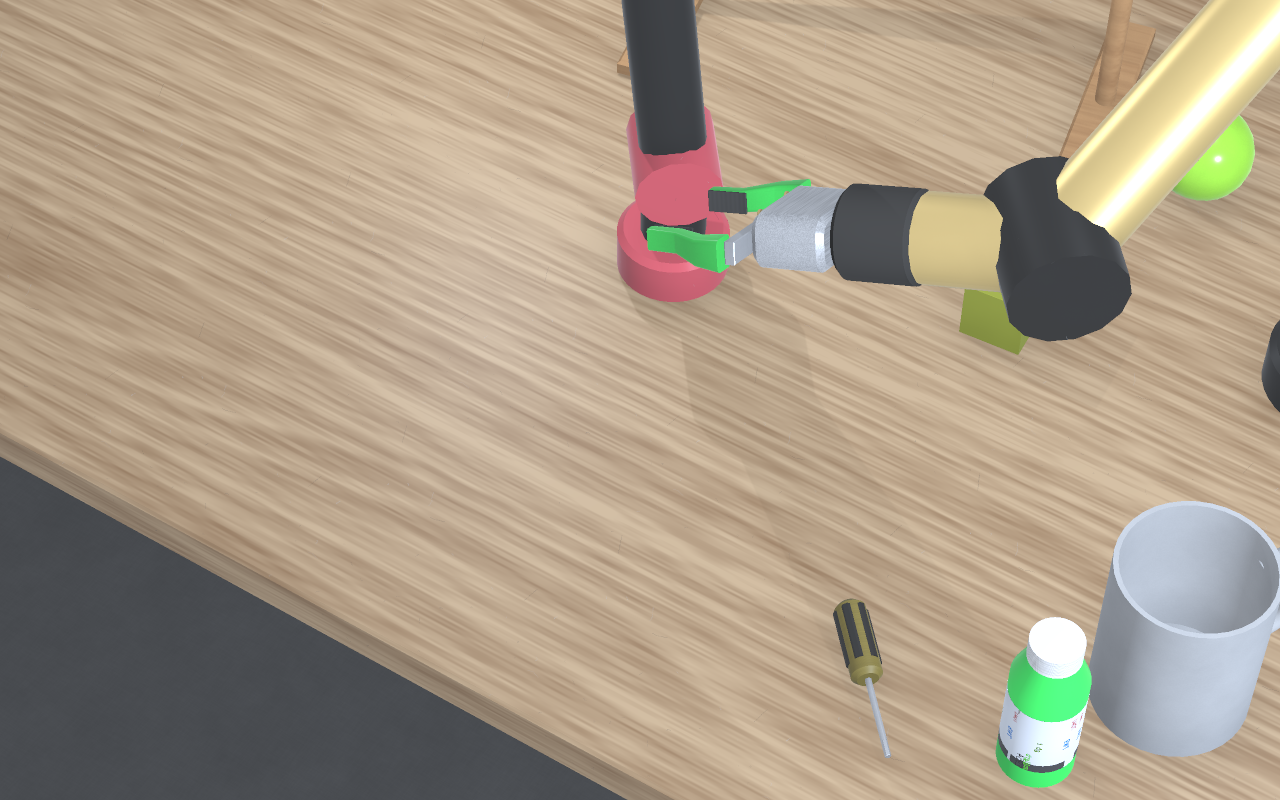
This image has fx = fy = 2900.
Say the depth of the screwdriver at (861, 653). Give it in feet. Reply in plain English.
Somewhere near 5.3 ft.
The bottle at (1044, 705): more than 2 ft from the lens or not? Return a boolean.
True
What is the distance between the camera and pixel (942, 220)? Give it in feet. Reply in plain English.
It's roughly 4.9 ft from the lens.
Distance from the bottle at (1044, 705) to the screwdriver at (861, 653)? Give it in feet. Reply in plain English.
About 0.4 ft apart.
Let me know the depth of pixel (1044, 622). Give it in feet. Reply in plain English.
That's 5.0 ft.
